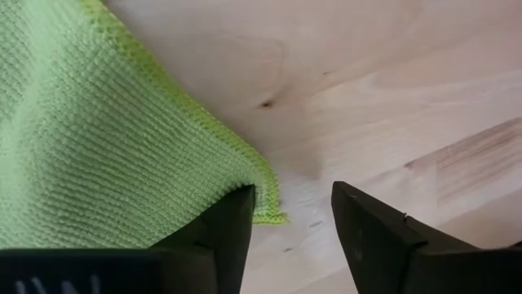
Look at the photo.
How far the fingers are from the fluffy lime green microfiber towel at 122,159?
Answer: Measured from the fingertips, the fluffy lime green microfiber towel at 122,159 is 6.3 centimeters away.
